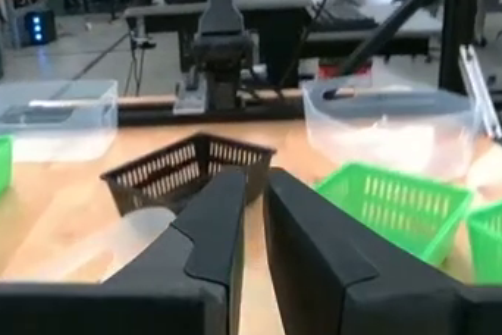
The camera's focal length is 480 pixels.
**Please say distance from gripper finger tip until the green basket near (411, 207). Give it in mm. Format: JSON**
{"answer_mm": 362}

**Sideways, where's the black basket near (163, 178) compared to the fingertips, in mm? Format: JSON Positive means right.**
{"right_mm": -58}

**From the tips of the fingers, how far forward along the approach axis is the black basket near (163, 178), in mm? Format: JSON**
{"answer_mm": 377}

